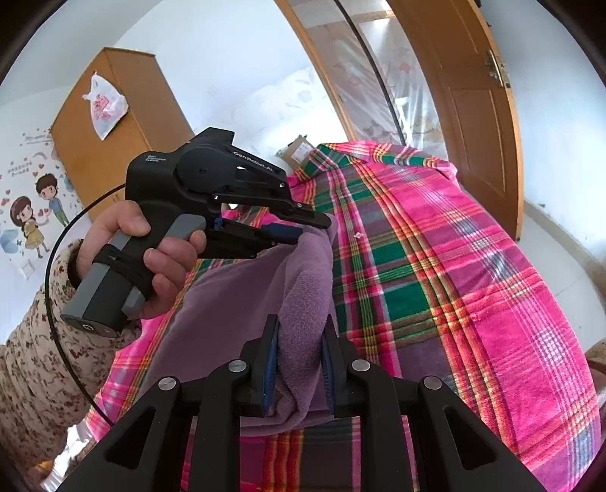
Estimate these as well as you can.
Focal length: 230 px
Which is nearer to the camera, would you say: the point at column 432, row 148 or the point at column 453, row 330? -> the point at column 453, row 330
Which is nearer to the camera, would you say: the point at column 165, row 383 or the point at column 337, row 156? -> the point at column 165, row 383
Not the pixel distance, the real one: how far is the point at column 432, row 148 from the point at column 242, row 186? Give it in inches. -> 80.3 inches
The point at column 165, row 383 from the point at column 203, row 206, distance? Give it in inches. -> 5.1 inches
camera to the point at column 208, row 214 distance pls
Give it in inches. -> 6.4 inches
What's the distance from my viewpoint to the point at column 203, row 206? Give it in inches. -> 6.2 inches
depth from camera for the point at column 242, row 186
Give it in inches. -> 6.6 inches
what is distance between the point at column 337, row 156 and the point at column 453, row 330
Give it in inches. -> 21.9 inches
